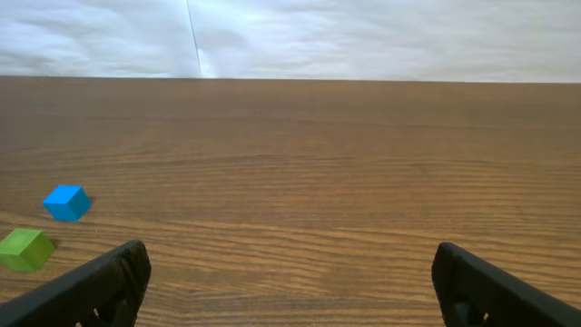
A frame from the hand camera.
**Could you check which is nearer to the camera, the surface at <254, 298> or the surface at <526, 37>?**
surface at <254, 298>

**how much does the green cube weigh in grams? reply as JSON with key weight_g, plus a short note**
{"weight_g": null, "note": "can't tell weight from a photo"}

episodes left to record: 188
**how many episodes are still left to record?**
188 episodes

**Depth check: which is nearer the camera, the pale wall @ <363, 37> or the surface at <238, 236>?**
surface at <238, 236>

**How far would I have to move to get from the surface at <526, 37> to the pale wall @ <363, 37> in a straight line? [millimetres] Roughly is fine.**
283

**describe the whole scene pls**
A brown wood-grain surface fills most of the view, with a white sheet-like backdrop behind it. A blue cube and a green cube sit on the left side, and the rest of the surface is clear. Two black gripper fingers show at the bottom corners.

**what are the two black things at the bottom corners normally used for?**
gripping and holding objects

